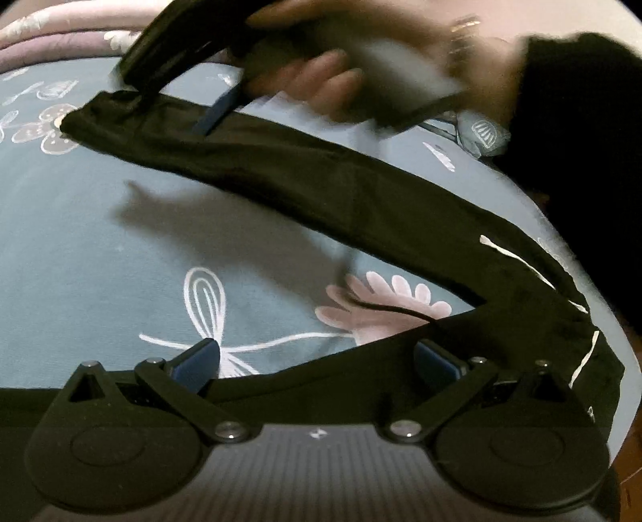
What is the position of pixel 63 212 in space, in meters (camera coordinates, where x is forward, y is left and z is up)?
(0.172, 0.204, 0.048)

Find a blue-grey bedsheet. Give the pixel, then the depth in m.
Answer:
[100,249], 0.168 m

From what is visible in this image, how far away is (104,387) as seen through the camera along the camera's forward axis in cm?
6.9

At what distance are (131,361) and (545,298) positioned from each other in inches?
18.83

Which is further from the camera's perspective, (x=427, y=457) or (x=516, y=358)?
(x=516, y=358)

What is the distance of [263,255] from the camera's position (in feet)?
0.733

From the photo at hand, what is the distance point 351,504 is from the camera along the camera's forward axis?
4.0cm

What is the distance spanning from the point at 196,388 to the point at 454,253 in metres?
0.302

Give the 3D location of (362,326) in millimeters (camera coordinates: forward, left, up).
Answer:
(214, -33, -40)

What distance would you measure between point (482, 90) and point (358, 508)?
7.00 inches

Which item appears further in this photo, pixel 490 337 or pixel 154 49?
pixel 490 337

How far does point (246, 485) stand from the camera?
4.4cm

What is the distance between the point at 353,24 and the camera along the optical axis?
4.41 inches

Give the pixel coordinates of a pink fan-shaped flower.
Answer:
[382, 323]

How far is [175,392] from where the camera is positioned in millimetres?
75

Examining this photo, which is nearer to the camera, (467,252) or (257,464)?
(257,464)

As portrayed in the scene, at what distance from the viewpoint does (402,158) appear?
51.8 cm

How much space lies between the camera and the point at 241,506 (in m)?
0.038

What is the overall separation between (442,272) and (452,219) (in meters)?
0.142
